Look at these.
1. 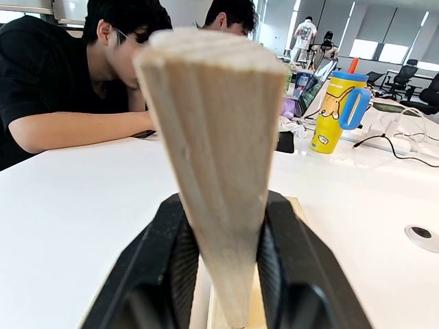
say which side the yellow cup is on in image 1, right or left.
Right

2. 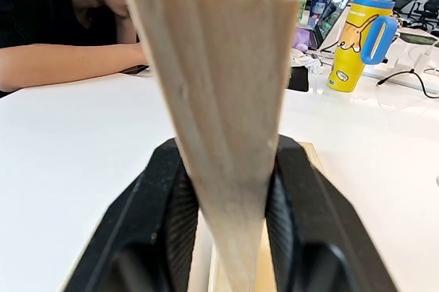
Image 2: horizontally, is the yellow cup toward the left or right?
Right

